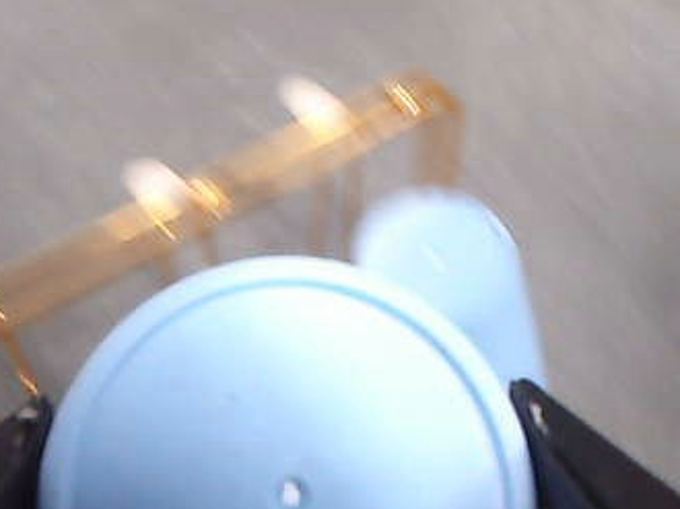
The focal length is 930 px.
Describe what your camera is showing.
Two dark gripper fingers are on either side of a round light-blue object, with another light-blue object and a blurry golden-brown rack-like frame with white-tipped pegs behind it, over a grey surface.
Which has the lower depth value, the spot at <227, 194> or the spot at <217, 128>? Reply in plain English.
The spot at <227, 194> and the spot at <217, 128> differ in depth, and the closer of them is the spot at <227, 194>.
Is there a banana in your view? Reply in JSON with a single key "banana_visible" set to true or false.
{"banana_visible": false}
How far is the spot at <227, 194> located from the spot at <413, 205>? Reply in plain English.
The 3D distance between the spot at <227, 194> and the spot at <413, 205> comes to 0.08 m.
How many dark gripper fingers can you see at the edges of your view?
There are two dark gripper fingers.
